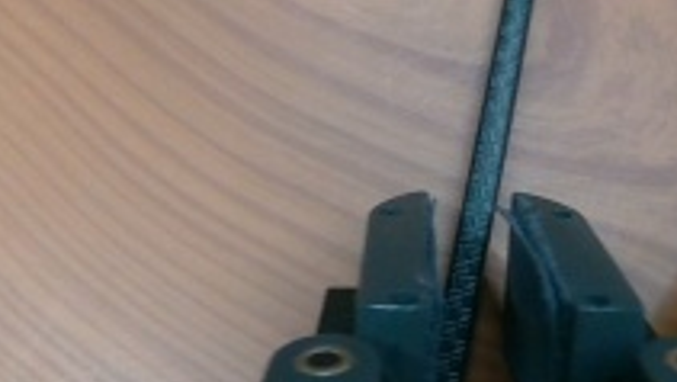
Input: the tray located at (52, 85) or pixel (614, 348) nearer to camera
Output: Should be pixel (614, 348).
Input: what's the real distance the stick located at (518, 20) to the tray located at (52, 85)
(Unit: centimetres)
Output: Roughly 8.2 cm.
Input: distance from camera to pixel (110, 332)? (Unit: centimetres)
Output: That's 11.3 cm.
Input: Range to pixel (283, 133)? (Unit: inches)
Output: 4.8 in from the camera.
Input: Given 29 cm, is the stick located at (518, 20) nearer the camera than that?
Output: yep
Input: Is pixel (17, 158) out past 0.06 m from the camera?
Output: yep
